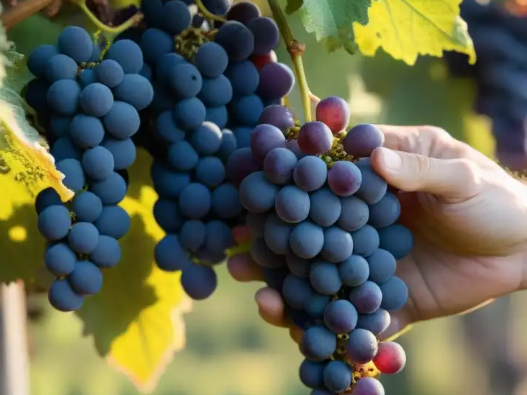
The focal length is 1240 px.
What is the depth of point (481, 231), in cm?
68.3
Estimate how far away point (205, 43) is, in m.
0.608
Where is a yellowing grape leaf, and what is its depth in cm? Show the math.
Pixel: (138, 303)
Edge pixels: (137, 385), (143, 187)
Span in the image = sqrt((143 - 137)^2 + (385 - 187)^2) = 198 px
Real span ≈ 11.1 cm
Depth = focal length * real span / span in the image = 1240 * 11.1 / 198 = 69.5 cm
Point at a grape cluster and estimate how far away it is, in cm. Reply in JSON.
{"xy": [326, 248], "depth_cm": 57.0}
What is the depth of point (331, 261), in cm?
57.4
